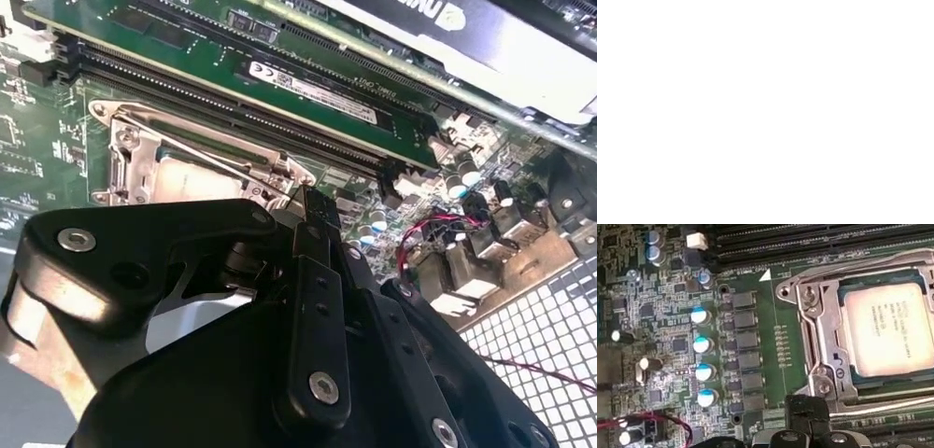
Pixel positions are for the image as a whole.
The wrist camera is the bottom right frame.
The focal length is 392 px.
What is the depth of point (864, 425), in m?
0.183
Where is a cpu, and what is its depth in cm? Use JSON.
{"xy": [890, 330], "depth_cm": 18.5}
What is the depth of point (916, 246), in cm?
20.0
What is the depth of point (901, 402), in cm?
18.3
